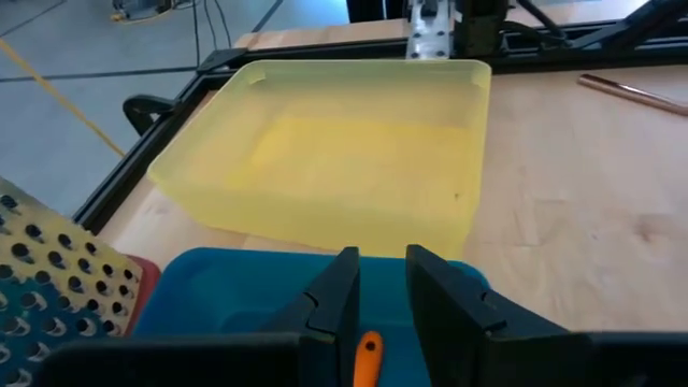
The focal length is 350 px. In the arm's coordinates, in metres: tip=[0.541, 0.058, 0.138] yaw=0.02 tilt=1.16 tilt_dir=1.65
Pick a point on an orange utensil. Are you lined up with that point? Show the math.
Orange utensil: pixel (369, 356)
Spot straight below the gripper: below the picture
Gap right in the picture ≈ -0.017 m
Gap up in the picture ≈ 0.020 m
Picture right, in the arm's axes = (cos(yaw), sin(yaw)) = (cos(0.02), sin(0.02)) = (1.000, 0.020)
Picture up, in the arm's axes = (-sin(yaw), cos(yaw)) = (-0.020, 1.000)
Move = gap right × picture right + gap up × picture up = -0.017 × (1.000, 0.020) + 0.020 × (-0.020, 1.000) = (-0.017, 0.020) m
Goal = tip + move = (0.541, 0.058) + (-0.017, 0.020) = (0.524, 0.078) m
Distance to move = √((-0.017)² + 0.020²) = 0.026 m
Lined up (within 0.02 m)? 0.026 ≥ 0.02, so no
